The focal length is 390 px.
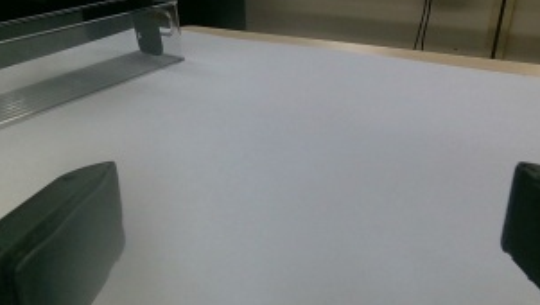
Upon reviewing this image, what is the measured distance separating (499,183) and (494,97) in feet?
0.442

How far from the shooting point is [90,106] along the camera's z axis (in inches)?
15.62

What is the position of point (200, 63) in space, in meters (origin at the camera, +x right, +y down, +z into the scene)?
(-0.088, -0.112, 0.490)

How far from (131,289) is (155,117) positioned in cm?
20.1

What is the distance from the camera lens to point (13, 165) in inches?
11.99

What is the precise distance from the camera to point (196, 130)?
33.4 cm

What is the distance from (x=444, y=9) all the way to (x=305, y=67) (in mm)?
1198

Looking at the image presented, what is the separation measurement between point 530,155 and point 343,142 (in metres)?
0.125

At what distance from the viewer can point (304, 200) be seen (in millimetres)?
240

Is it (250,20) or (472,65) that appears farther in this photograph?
(250,20)

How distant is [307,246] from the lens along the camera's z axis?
8.10 inches

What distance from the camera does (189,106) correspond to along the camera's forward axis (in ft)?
1.238

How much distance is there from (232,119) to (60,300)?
28.6 cm

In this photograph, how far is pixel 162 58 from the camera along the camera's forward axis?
0.475m

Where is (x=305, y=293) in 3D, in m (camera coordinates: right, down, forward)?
(0.017, 0.065, 0.181)

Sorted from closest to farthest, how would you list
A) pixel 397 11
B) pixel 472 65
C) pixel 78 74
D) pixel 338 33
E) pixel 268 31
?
pixel 78 74 < pixel 472 65 < pixel 397 11 < pixel 338 33 < pixel 268 31

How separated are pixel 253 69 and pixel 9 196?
274 millimetres

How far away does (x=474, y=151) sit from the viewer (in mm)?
267

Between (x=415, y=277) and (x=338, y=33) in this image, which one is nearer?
(x=415, y=277)

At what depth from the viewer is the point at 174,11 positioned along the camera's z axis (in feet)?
1.523

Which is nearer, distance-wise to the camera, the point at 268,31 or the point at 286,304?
the point at 286,304

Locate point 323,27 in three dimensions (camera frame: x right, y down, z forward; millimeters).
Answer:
(231, -536, 1664)

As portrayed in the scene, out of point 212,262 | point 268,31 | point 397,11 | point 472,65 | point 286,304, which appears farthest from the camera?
point 268,31
